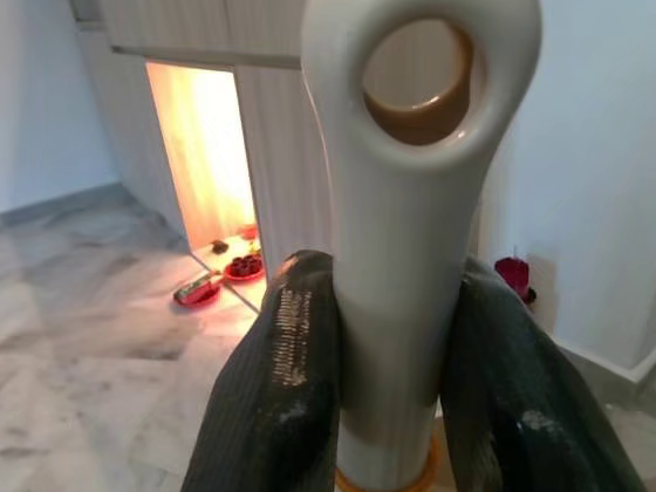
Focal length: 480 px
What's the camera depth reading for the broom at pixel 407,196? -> Roughly 6.1 cm
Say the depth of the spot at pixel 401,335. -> Roughly 7.3 cm
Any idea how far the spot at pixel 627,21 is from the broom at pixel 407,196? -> Roughly 96.3 cm
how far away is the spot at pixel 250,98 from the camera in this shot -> Roughly 103.9 cm
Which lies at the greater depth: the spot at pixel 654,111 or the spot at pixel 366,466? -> The spot at pixel 654,111
